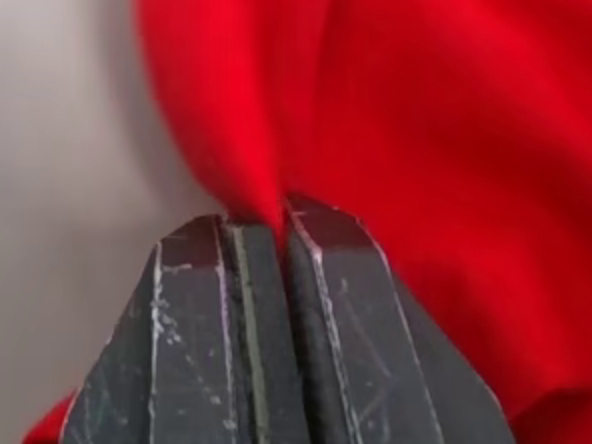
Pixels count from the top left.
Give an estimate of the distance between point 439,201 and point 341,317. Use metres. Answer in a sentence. Measured in 3D, the distance from point 439,201 to point 341,317 is 0.044 meters.
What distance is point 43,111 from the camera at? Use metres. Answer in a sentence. The z-distance from the camera to point 43,111 is 0.093 meters.
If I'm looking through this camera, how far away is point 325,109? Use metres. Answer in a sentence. The estimated depth of point 325,109 from the camera is 0.102 meters.
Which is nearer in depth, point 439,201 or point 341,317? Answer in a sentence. Comparing point 439,201 and point 341,317, the smaller distance from the camera belongs to point 341,317.
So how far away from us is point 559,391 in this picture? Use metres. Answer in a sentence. Point 559,391 has a depth from the camera of 0.106 meters.
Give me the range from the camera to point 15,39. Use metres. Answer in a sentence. The picture puts point 15,39 at a depth of 0.092 meters.
